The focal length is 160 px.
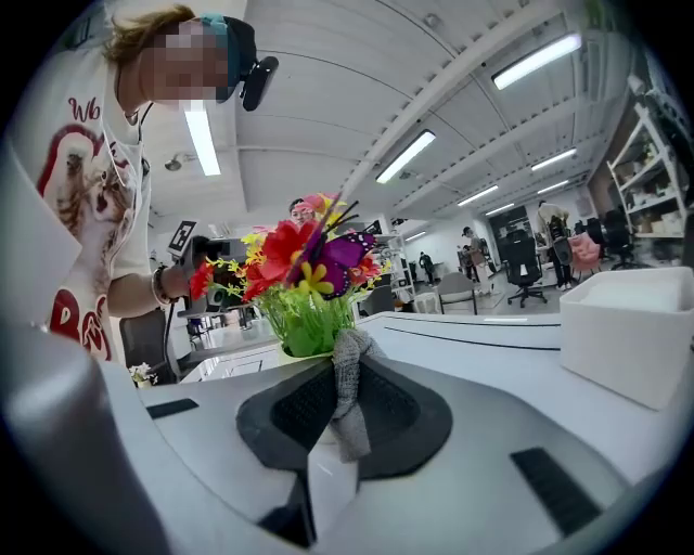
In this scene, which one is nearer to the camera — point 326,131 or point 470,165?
point 326,131

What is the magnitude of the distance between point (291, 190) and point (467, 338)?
11.476 ft

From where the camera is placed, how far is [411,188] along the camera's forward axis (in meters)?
3.67

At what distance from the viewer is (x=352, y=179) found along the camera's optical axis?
9.355ft

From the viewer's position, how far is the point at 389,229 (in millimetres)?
4415

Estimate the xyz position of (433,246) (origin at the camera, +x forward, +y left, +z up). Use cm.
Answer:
(485.8, -266.6, 91.8)

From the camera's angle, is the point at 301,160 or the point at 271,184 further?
the point at 271,184

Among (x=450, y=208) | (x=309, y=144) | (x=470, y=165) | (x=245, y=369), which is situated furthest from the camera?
(x=450, y=208)

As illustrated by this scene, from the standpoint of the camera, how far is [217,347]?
327.2 centimetres

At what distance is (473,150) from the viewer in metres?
2.29

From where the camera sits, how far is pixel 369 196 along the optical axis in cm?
382.6

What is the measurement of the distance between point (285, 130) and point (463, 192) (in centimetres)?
484.2

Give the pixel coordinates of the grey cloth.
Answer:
(349, 413)

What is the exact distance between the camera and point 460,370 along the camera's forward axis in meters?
0.17

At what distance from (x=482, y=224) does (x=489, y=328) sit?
6.14m

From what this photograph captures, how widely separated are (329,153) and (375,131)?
2.521ft

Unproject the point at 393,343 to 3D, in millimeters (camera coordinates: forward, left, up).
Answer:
(306, -86, -135)

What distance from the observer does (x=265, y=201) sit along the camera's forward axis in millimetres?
2996
